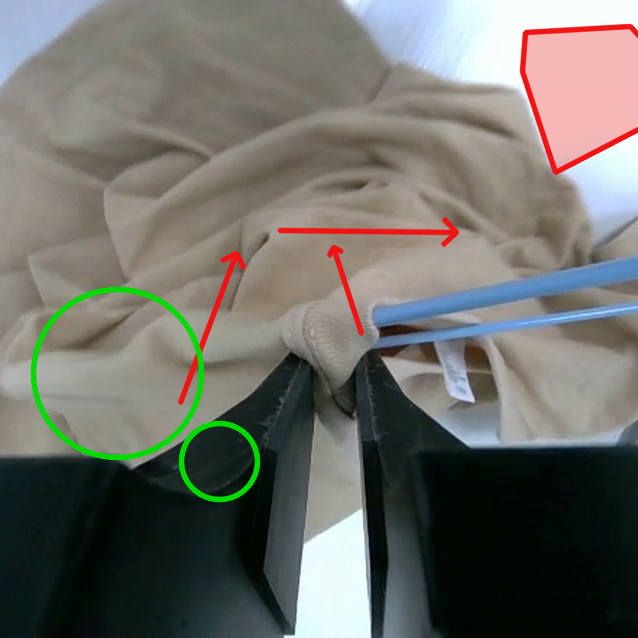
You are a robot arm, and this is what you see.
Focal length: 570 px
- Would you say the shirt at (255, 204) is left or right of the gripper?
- left
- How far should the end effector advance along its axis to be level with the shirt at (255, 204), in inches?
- 5.2 inches
